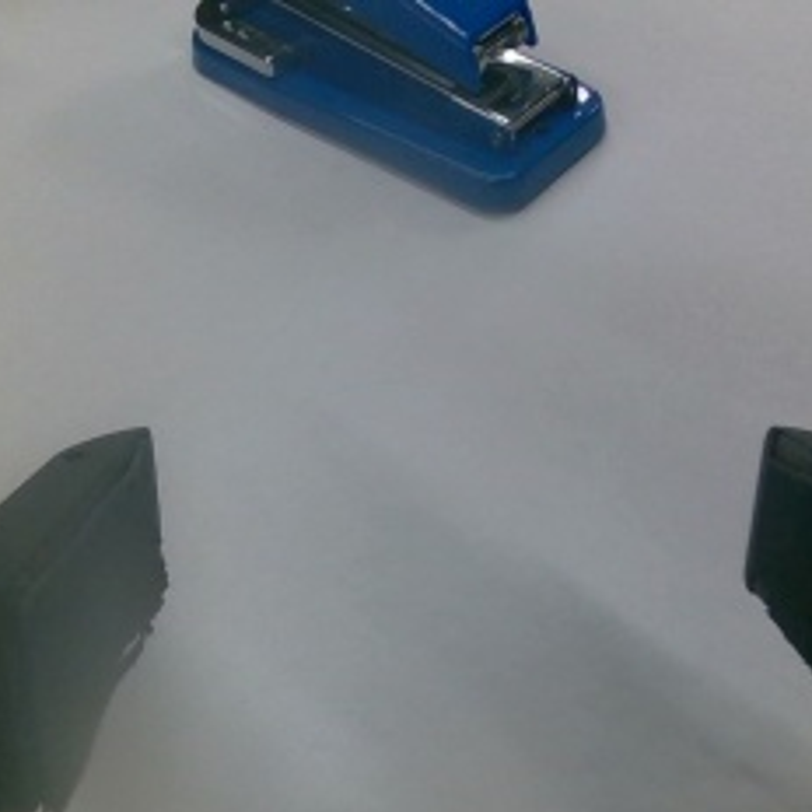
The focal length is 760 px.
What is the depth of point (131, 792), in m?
0.129
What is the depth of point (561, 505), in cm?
14.9
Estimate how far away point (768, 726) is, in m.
0.123
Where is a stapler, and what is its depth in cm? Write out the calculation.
Pixel: (407, 78)
Endpoints: (264, 105), (600, 105)
Apparent span = 600 − 264 = 336 px
Real span ≈ 9.6 cm
Distance from the camera = focal length × real span / apparent span = 760 × 9.6 / 336 = 21.7 cm
